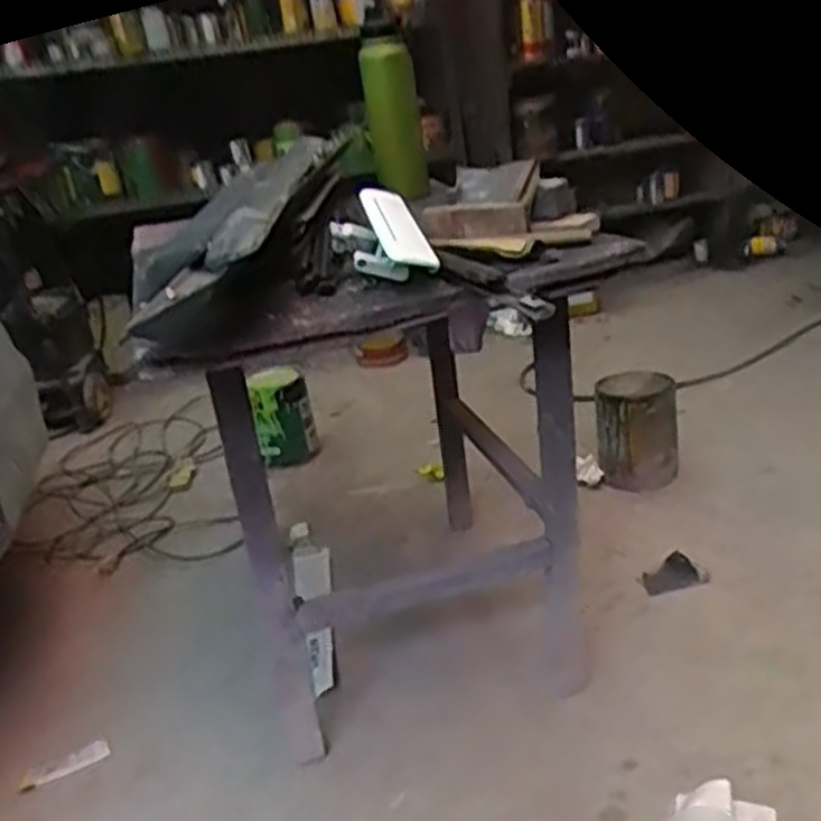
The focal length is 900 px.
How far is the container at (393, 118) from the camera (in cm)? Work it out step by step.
Edge pixels: (386, 35), (409, 201)
Real size ≈ 27.8 cm
Size in the image = √((409 − 386)² + (201 − 35)²) = 168 px
Depth = focal length × real size ÷ size in the image = 900 × 27.8 ÷ 168 = 148.9 cm
